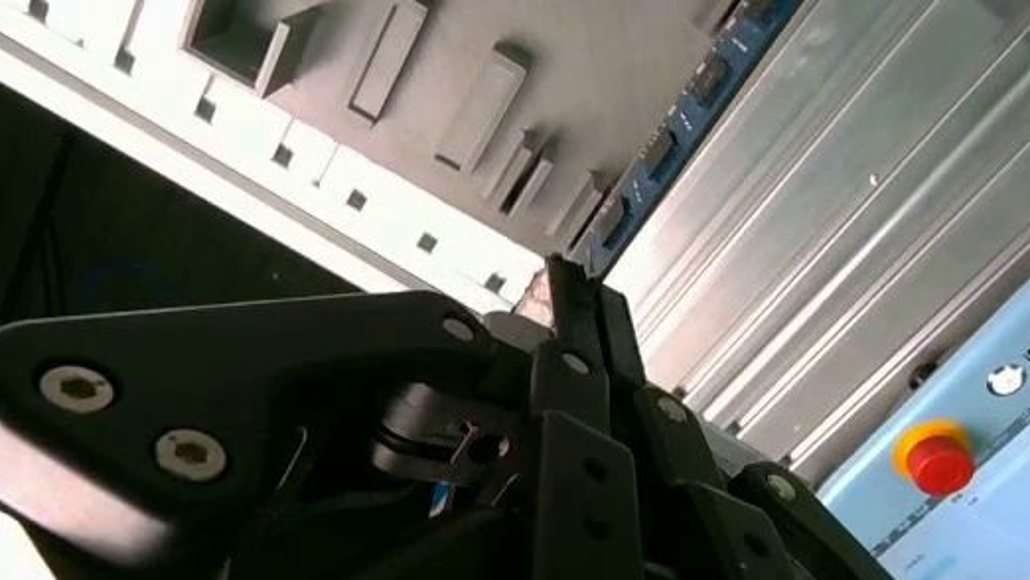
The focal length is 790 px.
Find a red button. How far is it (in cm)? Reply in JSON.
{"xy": [942, 466], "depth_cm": 37.4}
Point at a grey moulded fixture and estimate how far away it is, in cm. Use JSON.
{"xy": [253, 54], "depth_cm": 33.0}
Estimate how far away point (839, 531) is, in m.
0.119
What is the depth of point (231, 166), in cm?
37.7
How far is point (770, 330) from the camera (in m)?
0.404
